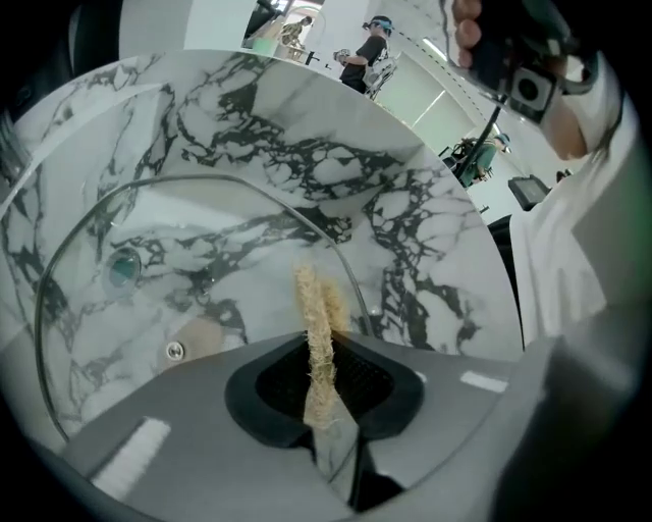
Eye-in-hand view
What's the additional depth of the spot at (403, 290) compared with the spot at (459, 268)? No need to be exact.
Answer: Around 4 centimeters, I think.
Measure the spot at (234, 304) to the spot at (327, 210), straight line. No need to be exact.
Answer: Around 19 centimeters, point to point.
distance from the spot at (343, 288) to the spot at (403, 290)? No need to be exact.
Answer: I get 9 centimeters.
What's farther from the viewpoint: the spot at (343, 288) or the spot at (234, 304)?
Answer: The spot at (343, 288) is the more distant one.
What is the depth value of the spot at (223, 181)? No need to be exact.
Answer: Around 19 centimeters.
